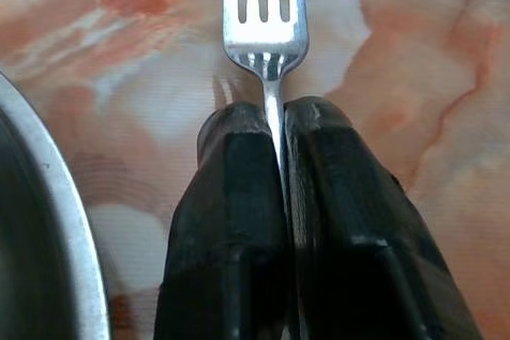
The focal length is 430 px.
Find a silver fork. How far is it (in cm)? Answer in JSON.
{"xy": [270, 47], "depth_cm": 12.6}
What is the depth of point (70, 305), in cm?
7.4
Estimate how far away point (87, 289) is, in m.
0.07
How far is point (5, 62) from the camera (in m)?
0.14
